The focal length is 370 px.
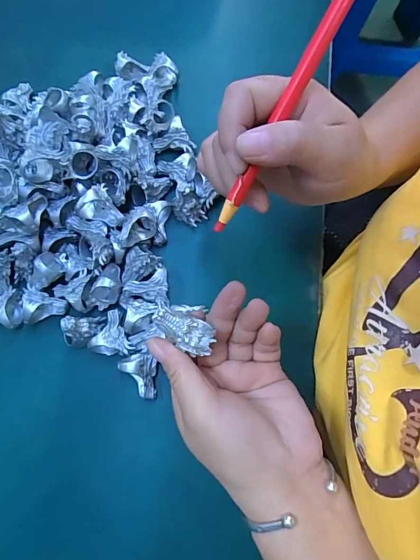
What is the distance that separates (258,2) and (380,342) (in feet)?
1.304

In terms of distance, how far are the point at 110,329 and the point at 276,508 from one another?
0.541ft

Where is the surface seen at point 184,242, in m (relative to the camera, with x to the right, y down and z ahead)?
(-0.024, -0.034, 0.333)

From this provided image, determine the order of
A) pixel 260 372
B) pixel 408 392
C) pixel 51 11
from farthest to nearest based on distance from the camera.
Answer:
1. pixel 51 11
2. pixel 260 372
3. pixel 408 392

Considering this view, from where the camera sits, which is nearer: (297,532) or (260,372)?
(297,532)

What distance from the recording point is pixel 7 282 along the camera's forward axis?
0.995 feet

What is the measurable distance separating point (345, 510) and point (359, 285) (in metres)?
0.127

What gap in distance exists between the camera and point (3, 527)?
269 mm

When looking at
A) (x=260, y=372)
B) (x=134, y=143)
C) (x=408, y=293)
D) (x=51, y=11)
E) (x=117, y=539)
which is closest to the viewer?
(x=408, y=293)

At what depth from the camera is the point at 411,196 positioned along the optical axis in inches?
8.80

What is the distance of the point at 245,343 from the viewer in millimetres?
237

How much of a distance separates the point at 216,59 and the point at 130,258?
0.257m

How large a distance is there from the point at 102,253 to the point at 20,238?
0.235ft

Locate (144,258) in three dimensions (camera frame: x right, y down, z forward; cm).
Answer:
(-5.5, -1.8, 29.8)

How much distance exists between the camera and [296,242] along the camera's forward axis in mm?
334

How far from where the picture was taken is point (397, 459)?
0.593ft

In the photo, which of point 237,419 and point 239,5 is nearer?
point 237,419

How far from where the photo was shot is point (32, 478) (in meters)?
0.281

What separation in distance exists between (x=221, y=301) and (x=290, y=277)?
0.118 meters

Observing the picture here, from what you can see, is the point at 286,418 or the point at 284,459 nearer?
the point at 284,459

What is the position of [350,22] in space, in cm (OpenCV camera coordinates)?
(32.9, -61.8, 90.3)

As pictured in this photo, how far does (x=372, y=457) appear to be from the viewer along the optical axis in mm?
192

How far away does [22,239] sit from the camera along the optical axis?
29.7 cm
